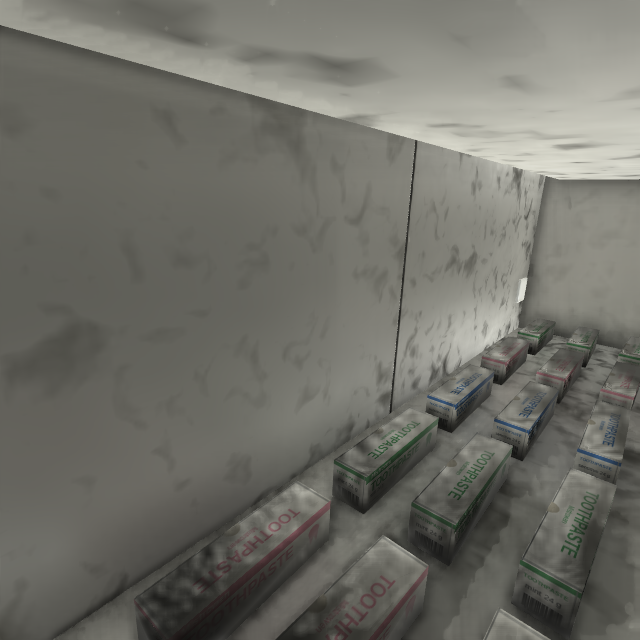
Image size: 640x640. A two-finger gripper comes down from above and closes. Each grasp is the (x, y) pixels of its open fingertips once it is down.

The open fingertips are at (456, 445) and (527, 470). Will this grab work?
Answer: No

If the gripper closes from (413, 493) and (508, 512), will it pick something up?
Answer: Yes

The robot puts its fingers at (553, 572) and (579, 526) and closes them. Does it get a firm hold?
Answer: No

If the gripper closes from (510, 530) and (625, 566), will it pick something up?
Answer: Yes

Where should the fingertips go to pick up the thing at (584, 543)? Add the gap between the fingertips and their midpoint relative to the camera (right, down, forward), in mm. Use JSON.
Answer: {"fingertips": [[523, 525], [617, 573]], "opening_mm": 51, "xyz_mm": [152, 140, 252]}

